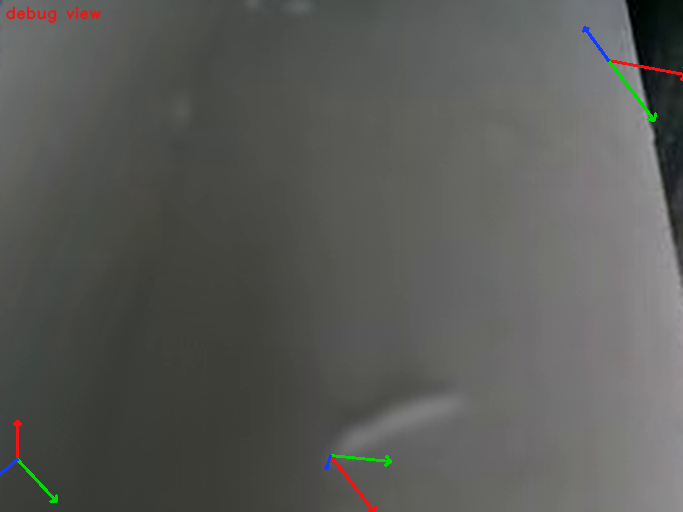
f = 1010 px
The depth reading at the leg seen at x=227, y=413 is 51 mm.
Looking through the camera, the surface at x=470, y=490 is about 51 mm away.
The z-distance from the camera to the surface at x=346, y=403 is 52 mm.
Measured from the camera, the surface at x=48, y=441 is 50 mm away.
